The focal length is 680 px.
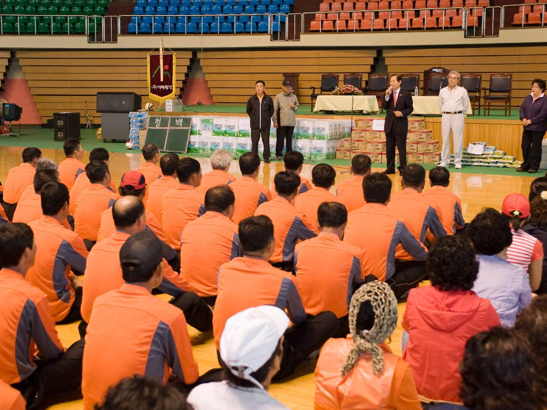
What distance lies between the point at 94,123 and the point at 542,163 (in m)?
13.9

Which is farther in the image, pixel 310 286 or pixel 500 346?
pixel 310 286

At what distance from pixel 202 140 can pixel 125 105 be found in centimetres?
283

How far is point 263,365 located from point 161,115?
1329 centimetres

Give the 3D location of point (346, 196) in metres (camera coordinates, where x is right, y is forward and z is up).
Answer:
(0.72, 6.70, 0.08)

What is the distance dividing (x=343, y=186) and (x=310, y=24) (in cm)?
1378

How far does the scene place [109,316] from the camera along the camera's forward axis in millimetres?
2995

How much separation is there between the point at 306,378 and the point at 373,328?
157 centimetres

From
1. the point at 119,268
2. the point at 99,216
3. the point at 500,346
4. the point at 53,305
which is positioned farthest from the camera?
the point at 99,216

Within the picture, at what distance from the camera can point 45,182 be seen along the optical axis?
5.75 meters

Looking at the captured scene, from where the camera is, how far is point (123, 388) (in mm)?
1634

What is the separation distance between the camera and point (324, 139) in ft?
42.9

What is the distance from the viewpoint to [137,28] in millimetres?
19991

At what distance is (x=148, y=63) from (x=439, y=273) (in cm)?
1452

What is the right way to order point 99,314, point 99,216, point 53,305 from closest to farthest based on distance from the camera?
point 99,314, point 53,305, point 99,216

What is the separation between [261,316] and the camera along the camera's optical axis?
2.16 meters

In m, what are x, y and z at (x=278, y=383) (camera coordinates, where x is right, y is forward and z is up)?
(0.03, 4.00, -1.05)

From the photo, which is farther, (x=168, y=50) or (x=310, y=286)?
(x=168, y=50)

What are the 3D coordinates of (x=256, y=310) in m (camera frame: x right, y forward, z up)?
(-0.06, 2.22, -0.34)

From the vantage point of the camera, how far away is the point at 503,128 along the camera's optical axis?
12.6 metres

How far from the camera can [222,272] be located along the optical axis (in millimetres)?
3712

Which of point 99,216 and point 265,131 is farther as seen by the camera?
point 265,131

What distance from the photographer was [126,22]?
2122 centimetres
